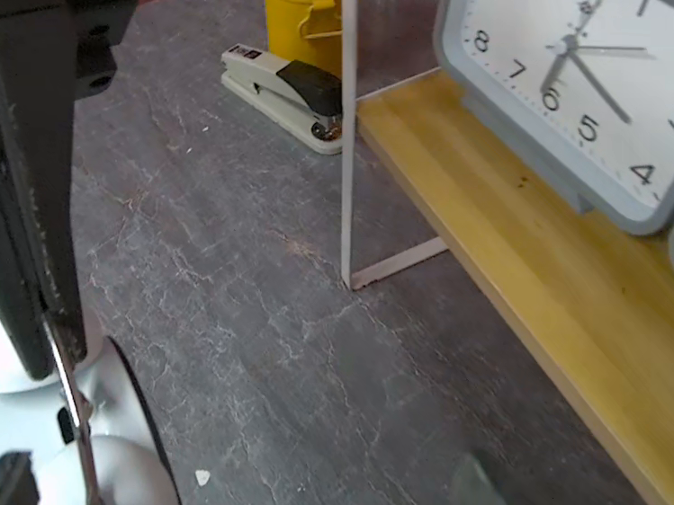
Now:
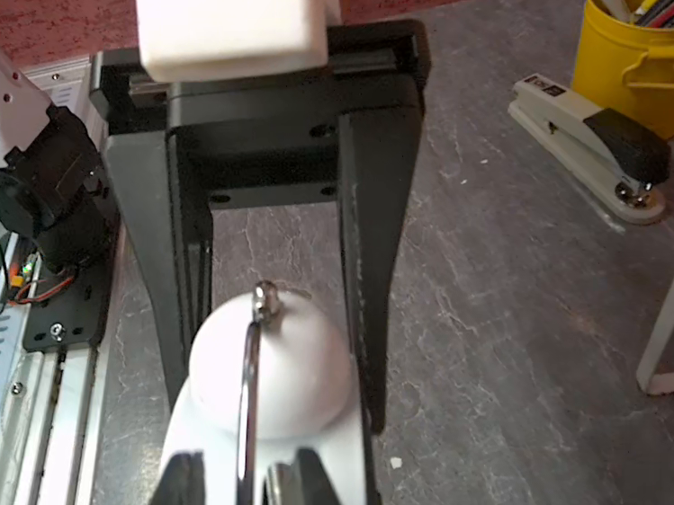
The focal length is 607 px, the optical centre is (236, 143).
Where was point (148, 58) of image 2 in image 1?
moved
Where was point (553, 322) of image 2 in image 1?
[275, 252]
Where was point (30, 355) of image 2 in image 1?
out of view
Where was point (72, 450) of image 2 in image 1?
out of view
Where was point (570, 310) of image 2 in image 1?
[287, 239]
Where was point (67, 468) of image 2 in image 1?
out of view
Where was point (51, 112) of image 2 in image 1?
out of view
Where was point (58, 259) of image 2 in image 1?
out of view
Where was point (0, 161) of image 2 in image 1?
out of view
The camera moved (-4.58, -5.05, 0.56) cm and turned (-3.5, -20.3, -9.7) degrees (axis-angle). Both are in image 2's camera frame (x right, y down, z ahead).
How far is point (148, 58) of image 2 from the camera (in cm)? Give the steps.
Same point in image 1: it moved, so can't triangulate
Depth ≈ 10.5 cm
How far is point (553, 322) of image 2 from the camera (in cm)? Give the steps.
Same point in image 1: (275, 252)
Lens distortion: small, but non-square pixels can throw off triangulation
Depth ≈ 43.5 cm
